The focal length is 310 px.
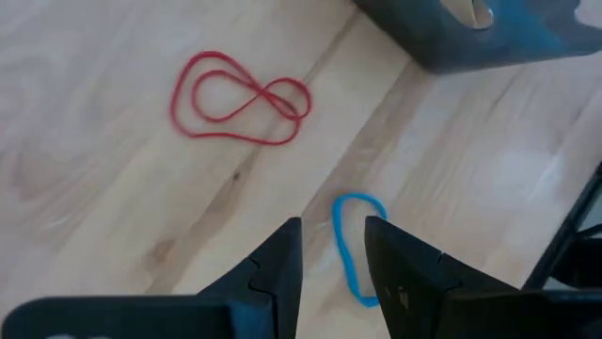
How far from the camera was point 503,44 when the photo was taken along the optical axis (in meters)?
0.133

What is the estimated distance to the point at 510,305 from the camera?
0.041 m

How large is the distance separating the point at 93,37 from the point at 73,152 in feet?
0.185

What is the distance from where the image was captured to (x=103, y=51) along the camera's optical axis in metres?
0.147

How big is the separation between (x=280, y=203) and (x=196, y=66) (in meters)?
0.088

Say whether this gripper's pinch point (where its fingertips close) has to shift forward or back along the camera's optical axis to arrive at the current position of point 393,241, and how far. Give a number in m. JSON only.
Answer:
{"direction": "back", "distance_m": 0.027}

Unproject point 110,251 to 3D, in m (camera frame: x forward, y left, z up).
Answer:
(0.156, 0.100, -0.041)

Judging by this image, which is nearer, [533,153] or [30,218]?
[30,218]

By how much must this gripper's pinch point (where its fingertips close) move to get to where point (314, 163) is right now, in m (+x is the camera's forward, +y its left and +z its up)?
(0.073, 0.003, 0.025)

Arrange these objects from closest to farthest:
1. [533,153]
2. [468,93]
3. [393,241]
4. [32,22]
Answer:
[393,241], [32,22], [468,93], [533,153]

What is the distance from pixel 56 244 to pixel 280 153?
121mm

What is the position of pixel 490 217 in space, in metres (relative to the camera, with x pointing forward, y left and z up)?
(0.223, -0.138, -0.033)

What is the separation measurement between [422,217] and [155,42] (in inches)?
7.51

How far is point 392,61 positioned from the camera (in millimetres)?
190

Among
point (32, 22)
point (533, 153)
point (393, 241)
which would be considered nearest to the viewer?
point (393, 241)

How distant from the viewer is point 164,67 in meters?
0.155

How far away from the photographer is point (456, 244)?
21.7 cm

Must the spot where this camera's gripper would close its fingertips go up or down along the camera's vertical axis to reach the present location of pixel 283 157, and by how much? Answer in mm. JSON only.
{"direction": "up", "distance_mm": 28}

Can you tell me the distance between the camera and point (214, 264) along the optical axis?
171 millimetres

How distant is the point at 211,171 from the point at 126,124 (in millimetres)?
48

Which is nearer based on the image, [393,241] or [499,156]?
[393,241]

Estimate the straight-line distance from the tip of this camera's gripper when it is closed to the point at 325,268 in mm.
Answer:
91

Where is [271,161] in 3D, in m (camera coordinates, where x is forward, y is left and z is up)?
(0.175, 0.018, 0.006)

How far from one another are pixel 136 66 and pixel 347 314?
0.190 m

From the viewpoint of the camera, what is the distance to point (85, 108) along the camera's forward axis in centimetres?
14.7

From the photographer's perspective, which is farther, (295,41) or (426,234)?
(426,234)

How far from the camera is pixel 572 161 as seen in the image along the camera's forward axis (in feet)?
0.791
